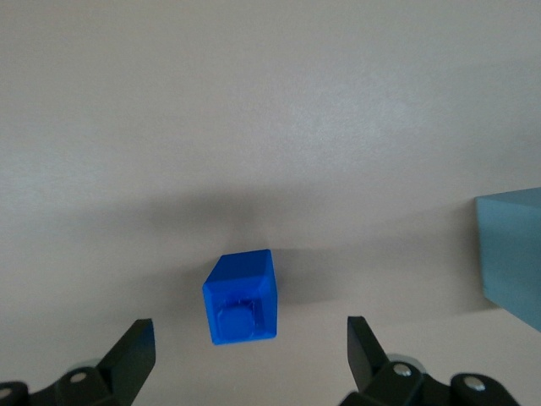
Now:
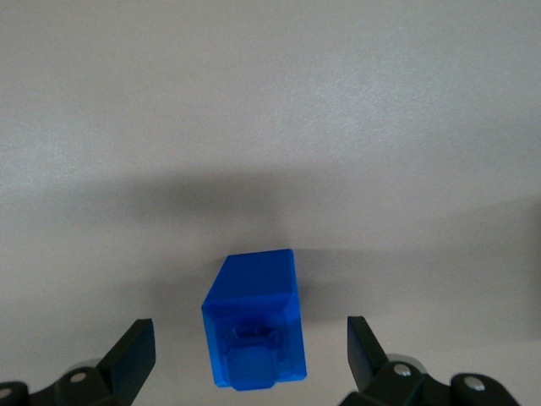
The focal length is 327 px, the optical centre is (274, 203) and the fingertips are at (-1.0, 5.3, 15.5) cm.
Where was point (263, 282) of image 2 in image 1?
[245, 270]
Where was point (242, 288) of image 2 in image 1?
[230, 275]
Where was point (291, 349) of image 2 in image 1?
[263, 314]
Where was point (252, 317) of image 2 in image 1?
[237, 292]
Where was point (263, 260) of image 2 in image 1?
[247, 257]
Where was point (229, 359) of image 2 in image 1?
[221, 319]
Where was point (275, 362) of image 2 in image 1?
[252, 321]
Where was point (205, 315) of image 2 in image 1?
[205, 292]
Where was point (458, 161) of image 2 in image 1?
[391, 180]
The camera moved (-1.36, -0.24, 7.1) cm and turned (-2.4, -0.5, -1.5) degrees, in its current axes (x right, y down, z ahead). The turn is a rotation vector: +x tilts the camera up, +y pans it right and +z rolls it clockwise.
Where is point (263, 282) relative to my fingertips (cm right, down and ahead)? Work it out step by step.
Match in image 1: (245, 270)
Lens distortion: small
Corrected for the turn = (245, 270) rotated by (2.4, 0.5, 1.5) degrees = (247, 255)
Disparity in y = 255 − 282 = -27 px
Pixels from centre = 255 − 203 = 52 px
Depth = (focal length × move down − pixels from centre × move ahead) / disparity = (327 × (-0.24) − 52 × 7.1) / (-27) = (-78.48 − 369.2) / (-27) = -447.68 / (-27) = 16.6 cm
Right of the camera = (x − centre x) × depth / focal length = (263 − 274) × 16.6 / 327 = -0.6 cm
Down from the camera = (y − centre y) × depth / focal length = (282 − 203) × 16.6 / 327 = 4.0 cm
Offset = (right, down, depth) − fingertips = (-0.6, 4.0, 16.6) − (-1.0, 5.3, 15.5) = (0.4, -1.3, 1.1) cm
Would closing now pinch that exact spot? maybe
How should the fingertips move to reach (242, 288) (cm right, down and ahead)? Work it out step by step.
Match in image 1: (230, 275)
Lens distortion: small
Corrected for the turn = (230, 275) rotated by (2.4, 0.5, 1.5) degrees = (232, 260)
Disparity in y = 260 − 288 = -28 px
Pixels from centre = 260 − 203 = 57 px
Depth = (focal length × move down − pixels from centre × move ahead) / disparity = (327 × (-0.24) − 57 × 7.1) / (-28) = (-78.48 − 404.7) / (-28) = -483.18 / (-28) = 17.3 cm
Right of the camera = (x − centre x) × depth / focal length = (242 − 274) × 17.3 / 327 = -1.7 cm
Down from the camera = (y − centre y) × depth / focal length = (288 − 203) × 17.3 / 327 = 4.5 cm
Offset = (right, down, depth) − fingertips = (-1.7, 4.5, 17.3) − (-1.0, 5.3, 15.5) = (-0.7, -0.8, 1.8) cm
Would closing now pinch that exact spot? no
